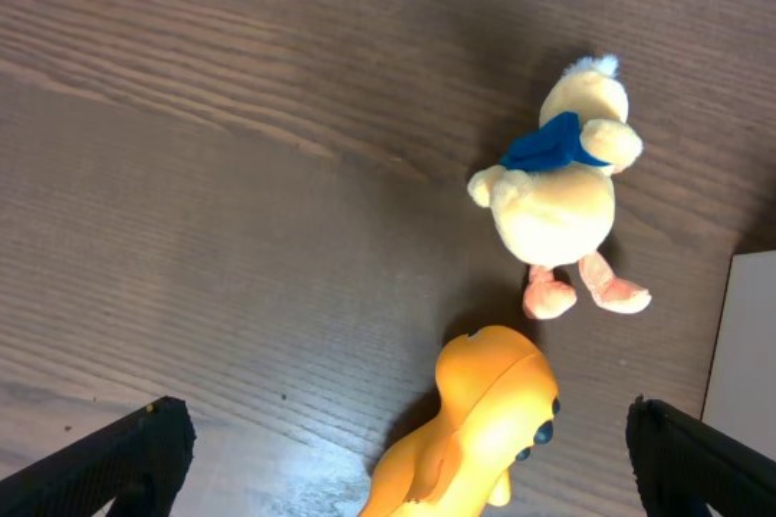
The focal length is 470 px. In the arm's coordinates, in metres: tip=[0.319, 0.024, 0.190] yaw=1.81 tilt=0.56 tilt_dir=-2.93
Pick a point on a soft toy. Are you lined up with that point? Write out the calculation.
Soft toy: at (546, 193)
Going straight down, the gripper lands at: (397, 346)
Error right in the image ≈ 0.077 m
Error up in the image ≈ 0.083 m
Image right, in the arm's axes = (cos(yaw), sin(yaw)) = (cos(1.81), sin(1.81)) = (-0.237, 0.972)
Image up, in the arm's axes = (-sin(yaw), cos(yaw)) = (-0.972, -0.237)
Move = error right * image right + error up * image up = 0.077 * (-0.237, 0.972) + 0.083 * (-0.972, -0.237) = (-0.099, 0.055) m
Goal = tip + move = (0.319, 0.024) + (-0.099, 0.055) = (0.220, 0.079) m
Distance to move = sqrt((-0.099)^2 + 0.055^2) = 0.113 m
Lined up (within 0.02 m)? 0.113 >= 0.02, so no
